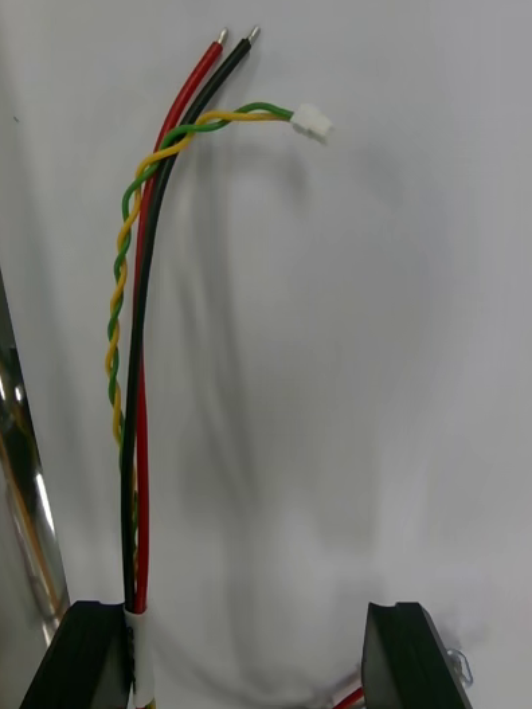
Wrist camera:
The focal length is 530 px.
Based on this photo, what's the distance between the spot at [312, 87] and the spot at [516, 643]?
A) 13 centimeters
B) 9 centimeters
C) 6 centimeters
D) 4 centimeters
A) 13 centimeters

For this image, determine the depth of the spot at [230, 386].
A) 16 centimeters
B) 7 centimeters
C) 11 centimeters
C) 11 centimeters

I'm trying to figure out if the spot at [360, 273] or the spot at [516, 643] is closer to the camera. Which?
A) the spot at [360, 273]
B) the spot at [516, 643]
A) the spot at [360, 273]

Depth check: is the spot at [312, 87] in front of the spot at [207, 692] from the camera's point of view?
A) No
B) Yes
B) Yes

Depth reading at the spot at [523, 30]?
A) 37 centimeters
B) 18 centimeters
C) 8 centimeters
C) 8 centimeters

